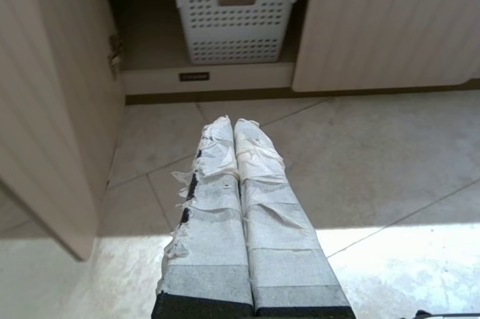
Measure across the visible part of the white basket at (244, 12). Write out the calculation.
Physical size: about 23.7 cm
Endpoints: (182, 21), (292, 6)
Size in the image = sqrt((292 - 182)^2 + (21 - 6)^2) = 111 px
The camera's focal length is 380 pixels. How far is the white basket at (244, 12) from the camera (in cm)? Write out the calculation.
Distance = focal length * physical size / size in the image = 380 * 23.7 / 111 = 81.1 cm
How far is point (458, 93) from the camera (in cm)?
93.7
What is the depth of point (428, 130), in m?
0.88
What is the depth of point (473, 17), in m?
0.73
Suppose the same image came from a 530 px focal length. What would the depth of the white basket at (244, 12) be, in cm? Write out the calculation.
Distance = focal length * physical size / size in the image = 530 * 23.7 / 111 = 113.2 cm
